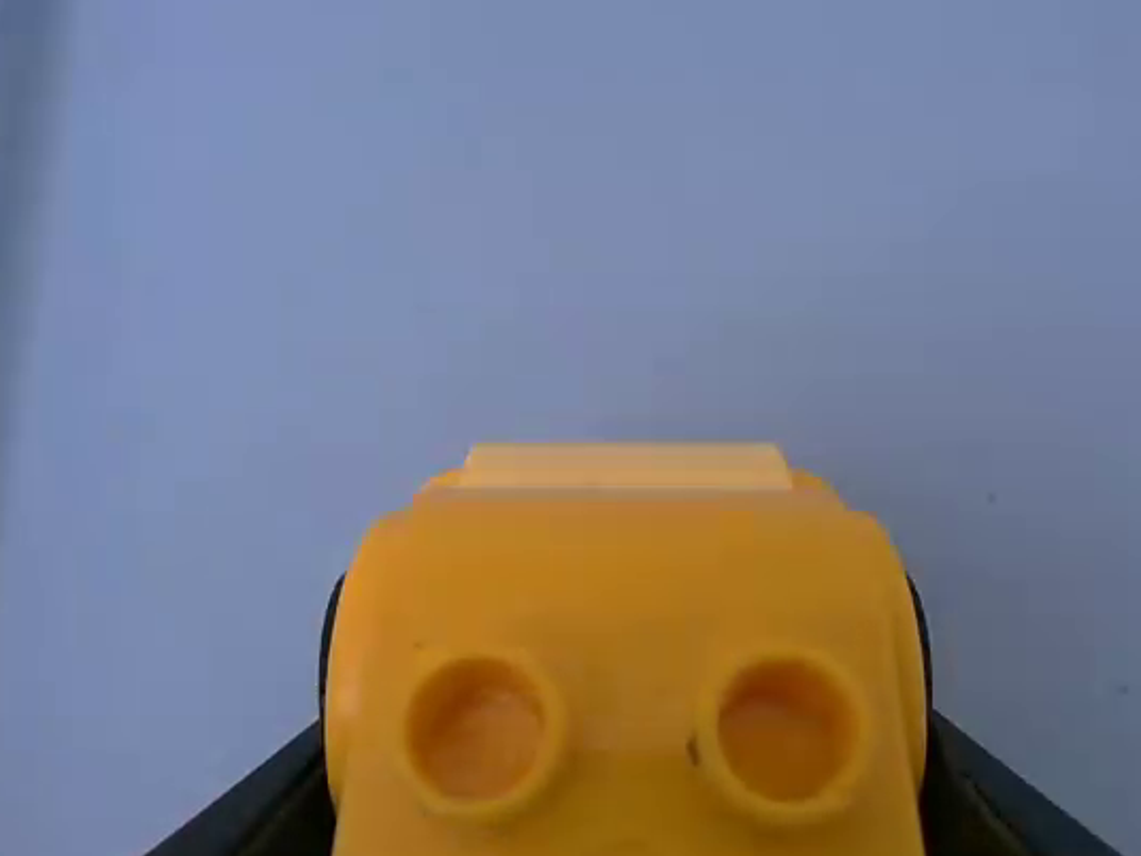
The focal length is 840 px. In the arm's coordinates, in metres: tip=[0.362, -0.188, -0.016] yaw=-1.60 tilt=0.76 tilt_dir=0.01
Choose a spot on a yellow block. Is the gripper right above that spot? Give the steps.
Yellow block: at (629, 614)
Where the gripper would land: (625, 758)
Error right in the image: about 0.002 m
Error up in the image: about 0.012 m
Image right, in the arm's axes = (cos(yaw), sin(yaw)) = (cos(-1.60), sin(-1.60)) = (-0.029, -1.000)
Image up, in the arm's axes = (-sin(yaw), cos(yaw)) = (1.000, -0.029)
Move = error right * image right + error up * image up = 0.002 * (-0.029, -1.000) + 0.012 * (1.000, -0.029) = (0.012, -0.002) m
New position = tip + move = (0.362, -0.188) + (0.012, -0.002) = (0.374, -0.190) m
Length of the move = sqrt(0.012^2 + (-0.002)^2) = 0.012 m
Lined up (within 0.02 m)? 0.012 < 0.02, so yes
